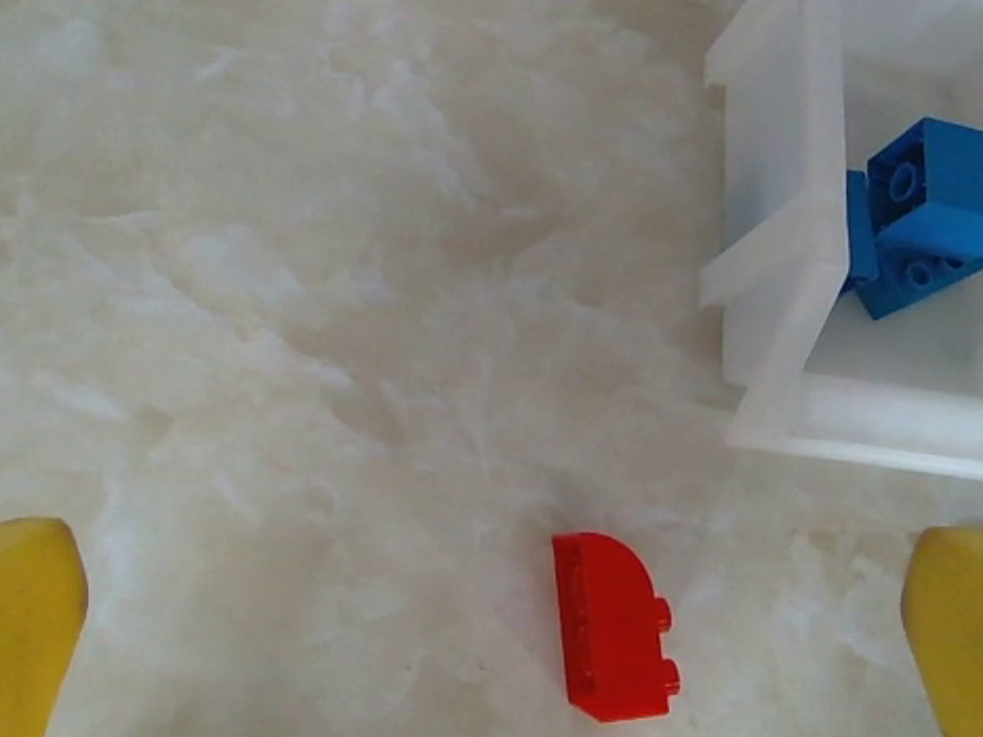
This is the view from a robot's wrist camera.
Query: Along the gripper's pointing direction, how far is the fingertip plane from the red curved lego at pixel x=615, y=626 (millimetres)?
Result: 87 mm.
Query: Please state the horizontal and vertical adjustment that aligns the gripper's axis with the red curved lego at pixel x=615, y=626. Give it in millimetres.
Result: Right by 33 mm; down by 113 mm.
